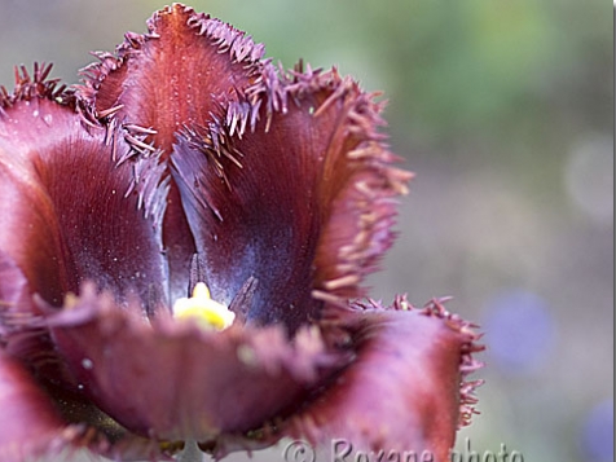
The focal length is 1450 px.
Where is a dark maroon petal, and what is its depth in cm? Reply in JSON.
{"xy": [183, 369], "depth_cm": 18.3}
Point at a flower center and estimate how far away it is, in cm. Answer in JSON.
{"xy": [203, 309], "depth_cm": 22.2}
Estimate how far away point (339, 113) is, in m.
0.20
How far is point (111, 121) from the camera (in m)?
0.22
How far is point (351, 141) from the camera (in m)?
0.20
